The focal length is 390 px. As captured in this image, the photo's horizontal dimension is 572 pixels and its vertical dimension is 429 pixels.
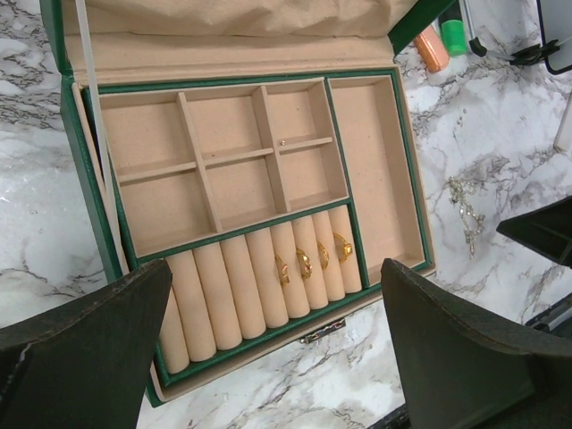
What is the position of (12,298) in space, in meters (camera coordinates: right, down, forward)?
(-0.153, 0.047, 0.217)

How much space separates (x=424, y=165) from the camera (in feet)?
1.293

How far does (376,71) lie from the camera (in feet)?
0.935

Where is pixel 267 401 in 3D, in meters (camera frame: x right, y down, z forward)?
(-0.014, 0.144, 0.295)

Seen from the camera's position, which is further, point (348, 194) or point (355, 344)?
point (355, 344)

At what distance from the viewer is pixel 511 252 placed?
1.542 feet

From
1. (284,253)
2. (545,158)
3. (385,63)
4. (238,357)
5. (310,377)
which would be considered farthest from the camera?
(545,158)

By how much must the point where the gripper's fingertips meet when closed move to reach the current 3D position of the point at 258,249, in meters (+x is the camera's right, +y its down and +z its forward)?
(-0.012, 0.001, 0.085)

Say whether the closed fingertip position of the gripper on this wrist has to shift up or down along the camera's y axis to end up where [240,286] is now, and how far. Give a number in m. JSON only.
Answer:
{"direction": "down", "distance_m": 0.022}

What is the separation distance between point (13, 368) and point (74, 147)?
17.1 centimetres

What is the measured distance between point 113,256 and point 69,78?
8.8 centimetres

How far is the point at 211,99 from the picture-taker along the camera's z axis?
0.238 metres

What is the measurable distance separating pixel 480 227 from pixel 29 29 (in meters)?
0.447

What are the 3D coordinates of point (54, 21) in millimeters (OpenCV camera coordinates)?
(-93, -77, 156)

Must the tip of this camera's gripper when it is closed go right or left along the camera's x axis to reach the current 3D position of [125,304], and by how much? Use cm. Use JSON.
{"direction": "left", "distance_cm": 4.0}

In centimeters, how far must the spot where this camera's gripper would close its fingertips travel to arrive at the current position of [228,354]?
9.5

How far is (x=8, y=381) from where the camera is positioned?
2.50 inches

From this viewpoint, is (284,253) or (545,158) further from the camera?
(545,158)

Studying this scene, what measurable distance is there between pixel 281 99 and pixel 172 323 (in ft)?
0.514

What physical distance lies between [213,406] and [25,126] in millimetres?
217

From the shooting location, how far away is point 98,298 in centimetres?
10.2

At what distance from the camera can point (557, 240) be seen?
357 mm

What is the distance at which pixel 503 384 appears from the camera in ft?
0.209

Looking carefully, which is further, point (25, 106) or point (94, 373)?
point (25, 106)

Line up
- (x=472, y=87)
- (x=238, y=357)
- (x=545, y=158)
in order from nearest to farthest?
1. (x=238, y=357)
2. (x=472, y=87)
3. (x=545, y=158)

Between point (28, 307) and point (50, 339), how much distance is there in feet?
0.589

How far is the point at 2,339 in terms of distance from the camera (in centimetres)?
7.5
